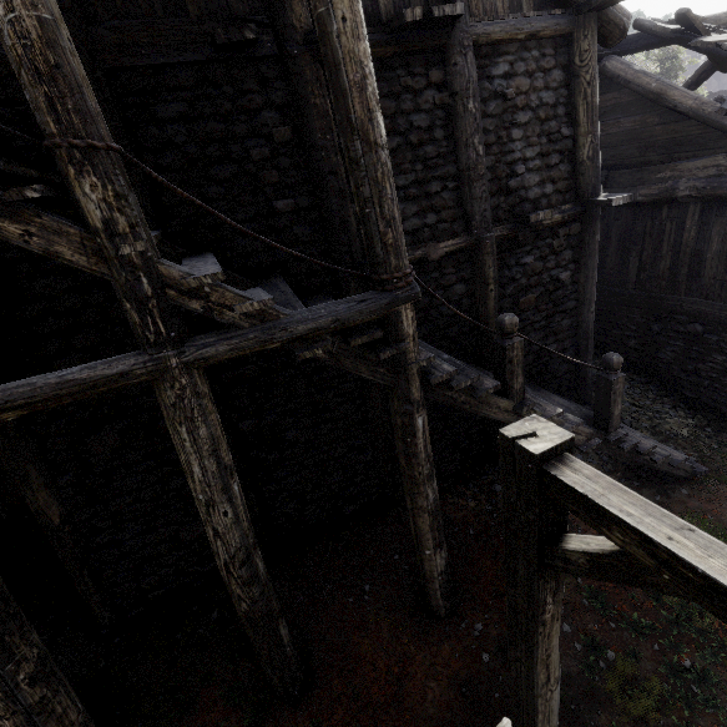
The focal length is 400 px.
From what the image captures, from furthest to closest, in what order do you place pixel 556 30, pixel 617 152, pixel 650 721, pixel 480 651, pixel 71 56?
pixel 617 152 > pixel 556 30 > pixel 480 651 > pixel 650 721 > pixel 71 56

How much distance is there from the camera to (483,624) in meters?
6.01

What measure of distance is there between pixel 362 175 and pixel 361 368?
1.93m

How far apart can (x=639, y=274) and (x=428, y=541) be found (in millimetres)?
8832

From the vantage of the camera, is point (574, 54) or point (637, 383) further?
point (637, 383)

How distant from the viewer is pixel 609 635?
222 inches

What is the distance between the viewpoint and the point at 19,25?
2.60 meters

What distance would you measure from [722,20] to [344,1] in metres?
12.3

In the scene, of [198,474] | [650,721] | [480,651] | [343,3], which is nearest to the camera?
[343,3]

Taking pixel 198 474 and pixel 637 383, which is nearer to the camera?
pixel 198 474

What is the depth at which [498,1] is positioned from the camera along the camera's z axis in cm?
586

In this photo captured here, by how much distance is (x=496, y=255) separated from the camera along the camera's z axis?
709 cm

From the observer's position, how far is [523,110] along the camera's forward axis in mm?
6466

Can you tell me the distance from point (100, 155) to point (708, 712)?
852 centimetres

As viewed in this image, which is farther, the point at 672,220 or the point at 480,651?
the point at 672,220

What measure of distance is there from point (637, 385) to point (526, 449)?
9.95 meters

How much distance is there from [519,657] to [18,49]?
18.6 ft

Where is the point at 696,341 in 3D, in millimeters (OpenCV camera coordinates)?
(7572, -514, 9032)

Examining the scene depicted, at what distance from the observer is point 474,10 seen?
577 cm

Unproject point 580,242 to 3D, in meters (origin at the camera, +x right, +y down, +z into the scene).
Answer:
(4.20, -2.35, 7.69)

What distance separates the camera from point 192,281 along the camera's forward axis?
134 inches

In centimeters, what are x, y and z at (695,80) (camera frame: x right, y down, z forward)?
(975, -833, 1163)

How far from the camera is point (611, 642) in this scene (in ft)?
18.2
